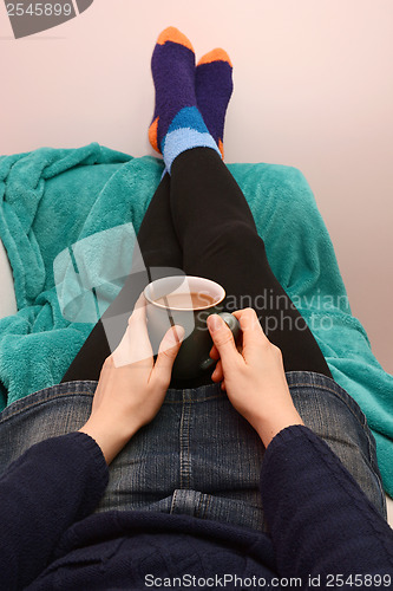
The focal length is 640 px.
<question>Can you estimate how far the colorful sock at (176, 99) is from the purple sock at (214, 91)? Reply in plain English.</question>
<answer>Just about 0.088 m.</answer>
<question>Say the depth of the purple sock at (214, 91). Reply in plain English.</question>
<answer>Roughly 1.159 m from the viewpoint.</answer>
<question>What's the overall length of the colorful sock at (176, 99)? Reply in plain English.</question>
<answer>About 0.246 m, I think.</answer>
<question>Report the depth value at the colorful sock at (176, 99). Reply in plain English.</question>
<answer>That's 1.109 m.</answer>
